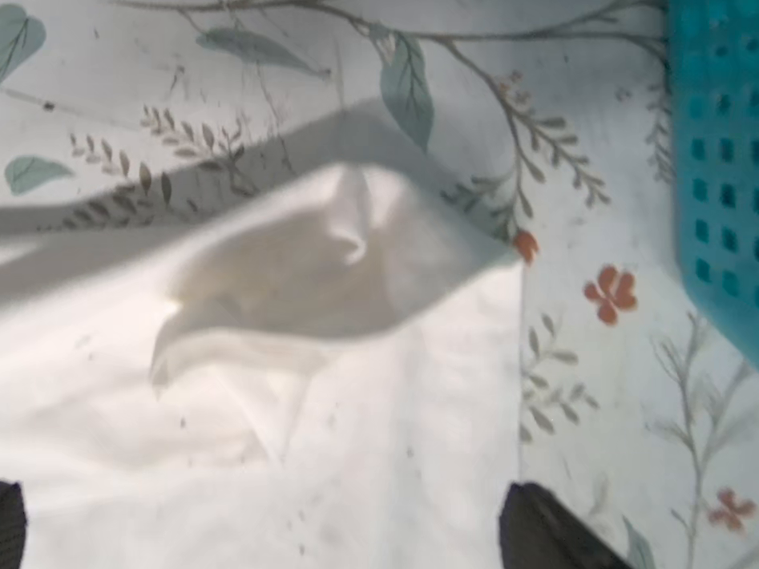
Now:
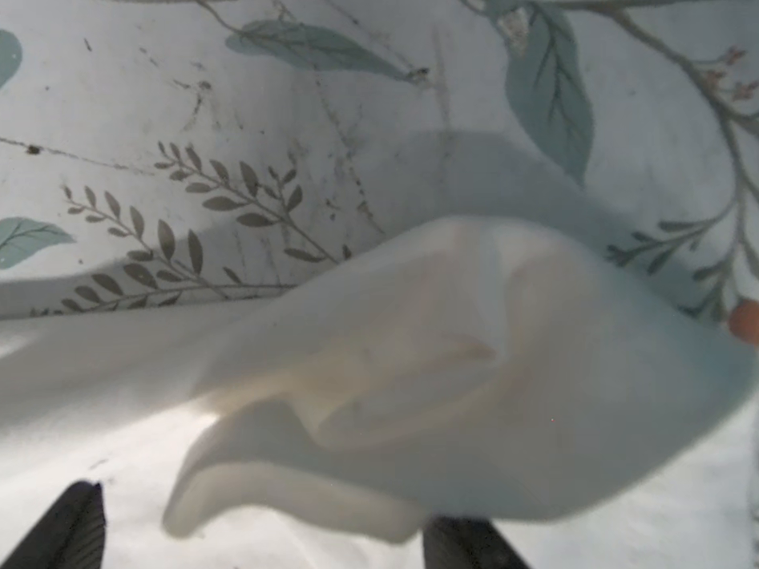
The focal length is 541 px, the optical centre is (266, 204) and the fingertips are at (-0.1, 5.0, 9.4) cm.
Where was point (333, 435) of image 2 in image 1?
[259, 314]
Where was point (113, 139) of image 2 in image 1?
[110, 102]
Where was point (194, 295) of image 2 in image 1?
[163, 218]
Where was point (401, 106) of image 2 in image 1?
[313, 93]
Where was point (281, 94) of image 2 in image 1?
[233, 79]
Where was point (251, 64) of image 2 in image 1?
[213, 57]
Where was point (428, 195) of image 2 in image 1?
[328, 153]
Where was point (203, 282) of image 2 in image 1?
[171, 209]
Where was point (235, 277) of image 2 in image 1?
[194, 206]
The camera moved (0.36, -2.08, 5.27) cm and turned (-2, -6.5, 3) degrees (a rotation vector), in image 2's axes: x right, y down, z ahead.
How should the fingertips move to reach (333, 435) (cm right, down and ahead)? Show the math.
Match in image 1: (259, 314)
Lens distortion: small
Without the rotation = (259, 314) rotated by (2, 6.5, -3) degrees = (326, 294)
Disparity in y = 294 − 435 = -141 px
Pixels from centre = 294 − 204 = 90 px
Depth = (focal length × move down − pixels from centre × move ahead) / disparity = (541 × (-2.08) − 90 × 5.27) / (-141) = (-1125.28 − 474.3) / (-141) = -1599.58 / (-141) = 11.3 cm
Right of the camera ≈ 1.4 cm
Down from the camera ≈ 4.5 cm
From the fingertips = (right, down, depth) − fingertips = (1.4, 4.5, 11.3) − (-0.1, 5.0, 9.4) = (1.5, -0.5, 1.9) cm
Would closing now pinch that exact spot? no
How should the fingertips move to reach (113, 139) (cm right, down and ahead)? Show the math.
Match in image 1: (110, 102)
Lens distortion: small
Without the rotation = (110, 102) rotated by (2, 6.5, -3) degrees = (168, 92)
Disparity in x = 168 − 113 = 55 px
Pixels from centre = 168 − 266 = -98 px
Depth = (focal length × move right − pixels from centre × move ahead) / disparity = (541 × 0.36 − (-98) × 5.27) / 55 = (194.76 − (-516.46)) / 55 = 711.22 / 55 = 12.9 cm
Right of the camera = (x − centre x) × depth / focal length = (113 − 266) × 12.9 / 541 = -3.6 cm
Down from the camera = (y − centre y) × depth / focal length = (139 − 204) × 12.9 / 541 = -1.5 cm
From the fingertips = (right, down, depth) − fingertips = (-3.6, -1.5, 12.9) − (-0.1, 5.0, 9.4) = (-3.5, -6.5, 3.5) cm
Would closing now pinch that exact spot? no
